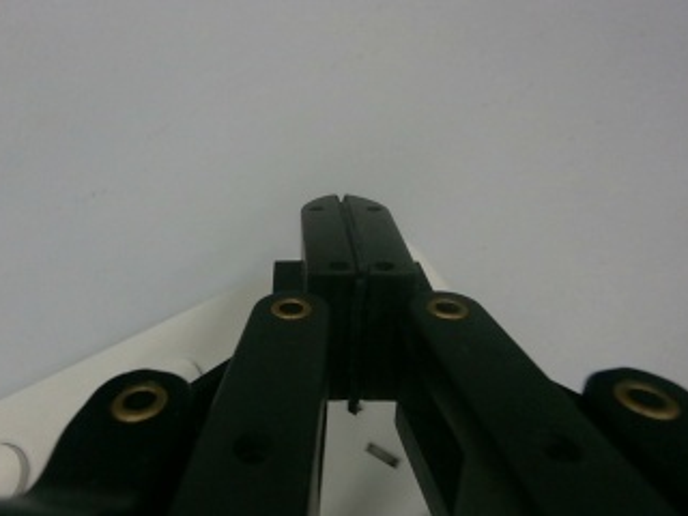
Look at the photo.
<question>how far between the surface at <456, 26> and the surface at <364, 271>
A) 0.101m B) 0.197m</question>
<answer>B) 0.197m</answer>
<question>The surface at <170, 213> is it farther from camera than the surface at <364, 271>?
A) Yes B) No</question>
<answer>A) Yes</answer>
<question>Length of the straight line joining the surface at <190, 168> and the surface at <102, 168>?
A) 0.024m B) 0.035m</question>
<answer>B) 0.035m</answer>
